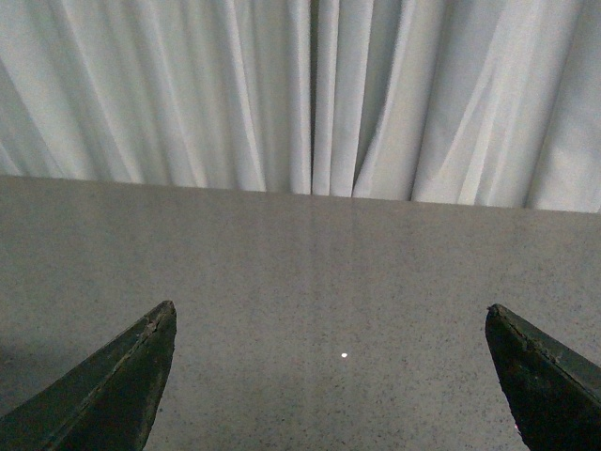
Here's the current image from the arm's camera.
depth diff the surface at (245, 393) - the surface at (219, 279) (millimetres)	-142
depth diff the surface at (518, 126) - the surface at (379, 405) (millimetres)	225
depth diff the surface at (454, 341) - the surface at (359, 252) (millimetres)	-141
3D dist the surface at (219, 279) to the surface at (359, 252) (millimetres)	196
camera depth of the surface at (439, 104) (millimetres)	539
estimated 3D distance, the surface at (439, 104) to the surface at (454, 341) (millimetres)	336
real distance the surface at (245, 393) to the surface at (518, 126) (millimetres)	531
